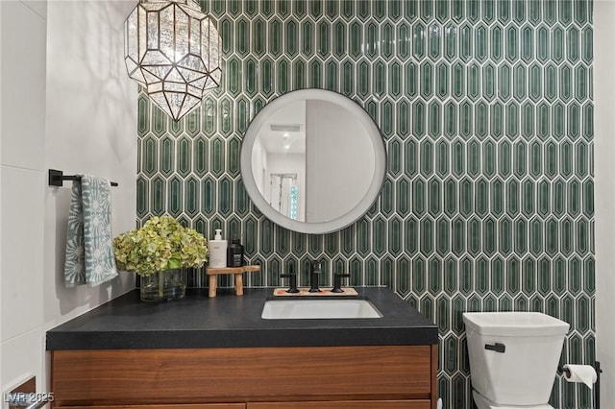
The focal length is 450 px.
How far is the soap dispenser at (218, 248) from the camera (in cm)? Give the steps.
Edges: (217, 228), (217, 268)
Actual size ≈ 17.4 cm
Size in the image = 268 − 228 = 40 px
Distance from the camera = focal length × actual size ÷ size in the image = 450 × 17.4 ÷ 40 = 195.7 cm
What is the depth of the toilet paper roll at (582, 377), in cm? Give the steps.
Edges: (562, 368), (597, 379)
Actual size ≈ 16.3 cm
Size in the image = √((597 − 562)² + (379 − 368)²) = 37 px
Distance from the camera = focal length × actual size ÷ size in the image = 450 × 16.3 ÷ 37 = 198.2 cm
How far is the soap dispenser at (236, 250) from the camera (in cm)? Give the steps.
Edges: (235, 237), (235, 267)
Actual size ≈ 13.4 cm
Size in the image = 267 − 237 = 30 px
Distance from the camera = focal length × actual size ÷ size in the image = 450 × 13.4 ÷ 30 = 201.0 cm
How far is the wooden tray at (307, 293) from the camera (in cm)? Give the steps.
Edges: (272, 292), (357, 292)
Actual size ≈ 38.3 cm
Size in the image = 357 − 272 = 85 px
Distance from the camera = focal length × actual size ÷ size in the image = 450 × 38.3 ÷ 85 = 202.8 cm
